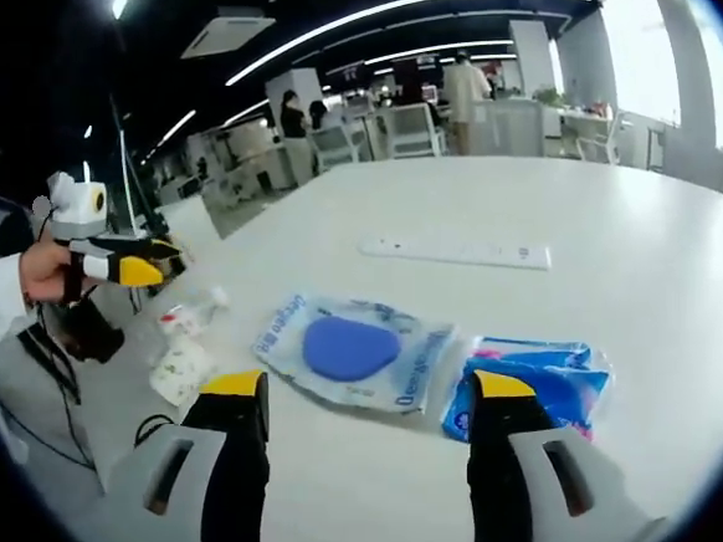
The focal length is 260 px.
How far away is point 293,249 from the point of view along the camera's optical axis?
19.79 inches

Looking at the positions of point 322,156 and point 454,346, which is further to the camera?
point 322,156

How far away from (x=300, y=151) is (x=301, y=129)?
29.7 cm

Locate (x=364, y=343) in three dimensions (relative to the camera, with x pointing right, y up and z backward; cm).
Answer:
(0.3, -7.4, -26.1)

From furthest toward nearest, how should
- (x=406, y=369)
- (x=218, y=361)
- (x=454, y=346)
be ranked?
1. (x=218, y=361)
2. (x=454, y=346)
3. (x=406, y=369)

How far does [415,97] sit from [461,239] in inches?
101.15

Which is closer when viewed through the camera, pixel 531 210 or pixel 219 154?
pixel 531 210

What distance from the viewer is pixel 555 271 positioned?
0.907 feet

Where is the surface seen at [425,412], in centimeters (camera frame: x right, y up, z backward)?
(5.4, -12.0, -19.6)

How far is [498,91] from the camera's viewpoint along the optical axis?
383.7 centimetres

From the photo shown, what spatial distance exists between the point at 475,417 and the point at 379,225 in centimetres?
44.1

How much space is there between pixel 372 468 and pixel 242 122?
228.42 inches

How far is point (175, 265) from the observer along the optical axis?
650 millimetres

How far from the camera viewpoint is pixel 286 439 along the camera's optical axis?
0.649ft

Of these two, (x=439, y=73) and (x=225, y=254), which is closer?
(x=225, y=254)

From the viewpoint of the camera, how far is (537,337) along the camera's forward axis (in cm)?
21.7

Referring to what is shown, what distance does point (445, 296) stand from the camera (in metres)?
0.303

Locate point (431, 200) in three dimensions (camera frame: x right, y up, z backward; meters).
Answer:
(0.151, 0.149, -0.535)

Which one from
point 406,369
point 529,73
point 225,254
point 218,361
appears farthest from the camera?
point 529,73

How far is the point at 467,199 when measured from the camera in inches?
19.76

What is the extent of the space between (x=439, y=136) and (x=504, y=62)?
3754 mm

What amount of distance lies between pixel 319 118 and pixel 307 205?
2.208 meters

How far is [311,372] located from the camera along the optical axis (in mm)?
249
